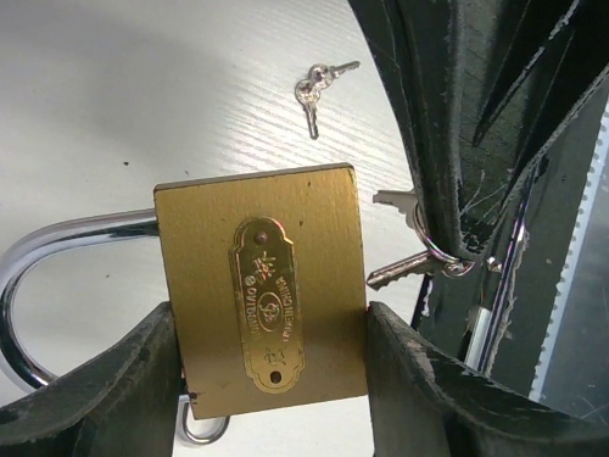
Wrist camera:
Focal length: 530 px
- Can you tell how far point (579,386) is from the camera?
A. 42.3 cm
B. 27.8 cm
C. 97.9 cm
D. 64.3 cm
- A.
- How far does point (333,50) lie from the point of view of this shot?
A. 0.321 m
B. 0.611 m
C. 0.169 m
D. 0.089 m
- A.
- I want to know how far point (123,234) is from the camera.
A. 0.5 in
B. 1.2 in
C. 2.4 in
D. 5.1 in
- D.
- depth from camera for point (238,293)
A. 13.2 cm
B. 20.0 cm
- A.
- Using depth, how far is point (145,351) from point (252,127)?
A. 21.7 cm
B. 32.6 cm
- A.
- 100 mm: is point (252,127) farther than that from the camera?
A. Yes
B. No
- A.
